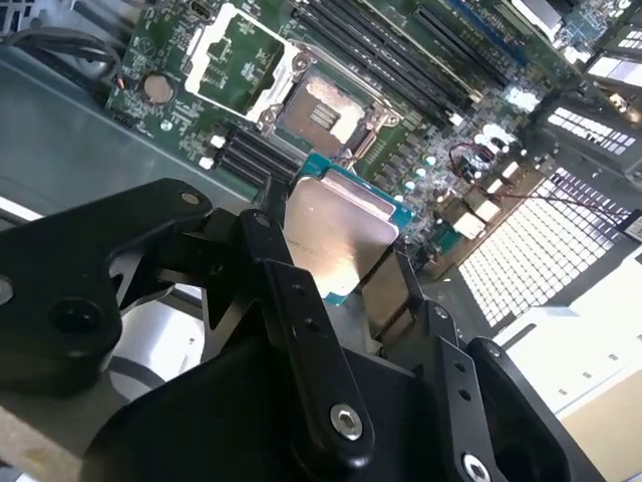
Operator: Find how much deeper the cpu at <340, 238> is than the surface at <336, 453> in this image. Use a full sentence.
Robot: The depth offset of the cpu at <340, 238> relative to the surface at <336, 453> is 8.8 centimeters.
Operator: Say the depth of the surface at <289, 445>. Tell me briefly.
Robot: The surface at <289, 445> sits 6.2 centimeters from the camera.
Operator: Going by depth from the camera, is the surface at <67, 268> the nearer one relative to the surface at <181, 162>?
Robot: Yes.
